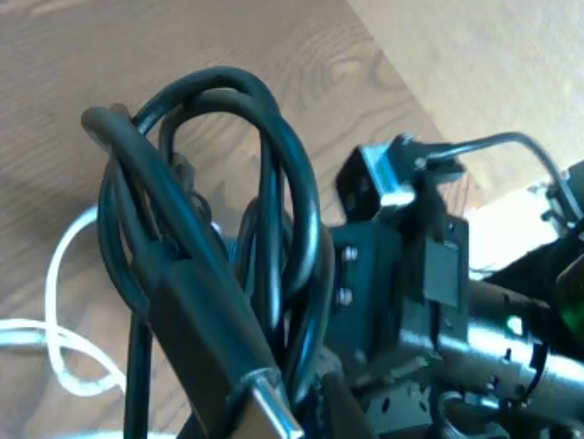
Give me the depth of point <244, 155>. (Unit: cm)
49.3 centimeters.

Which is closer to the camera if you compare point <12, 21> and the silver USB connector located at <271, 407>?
The silver USB connector located at <271, 407>.

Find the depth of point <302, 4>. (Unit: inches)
27.5 inches.

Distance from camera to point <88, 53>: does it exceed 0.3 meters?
Yep.

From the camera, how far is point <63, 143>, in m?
0.364 meters.

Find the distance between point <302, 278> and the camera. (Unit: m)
0.099 meters.

